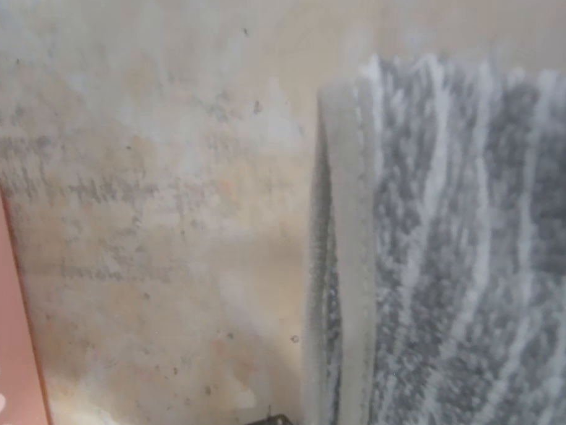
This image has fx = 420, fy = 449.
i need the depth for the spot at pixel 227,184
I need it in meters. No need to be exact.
About 0.14 m from the camera.
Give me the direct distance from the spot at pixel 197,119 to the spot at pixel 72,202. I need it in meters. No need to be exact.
~0.07 m
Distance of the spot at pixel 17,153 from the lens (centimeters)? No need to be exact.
I'd say 18 cm.
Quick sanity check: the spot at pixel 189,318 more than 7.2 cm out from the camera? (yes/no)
yes
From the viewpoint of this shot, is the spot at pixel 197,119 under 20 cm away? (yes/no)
yes
